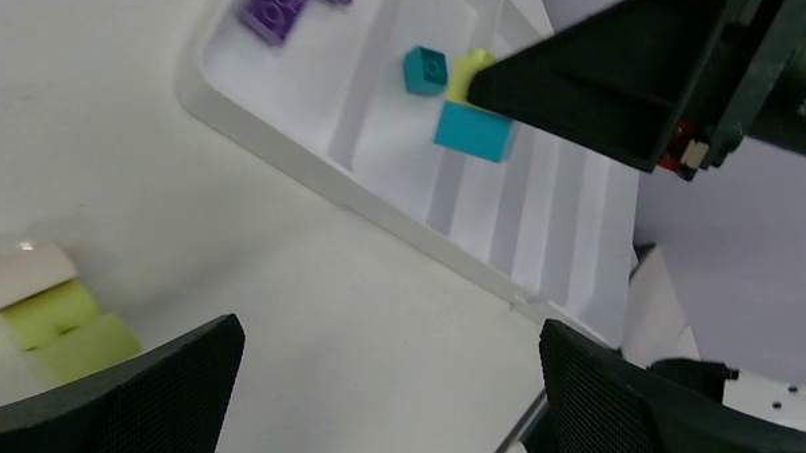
**Making a collage where they overlap and the real depth order is kept, which of the purple lego at pixel [272, 11] or the teal brick at pixel [481, 134] goes behind?**
the purple lego

**If the camera had to face the purple lego at pixel [272, 11] squarely, which way would it rotate, right or left?**
left

**From the camera's view, to catch the purple lego at pixel [272, 11] before it topples sideways into the teal brick at pixel [481, 134], put the support on its left or right side?**
right

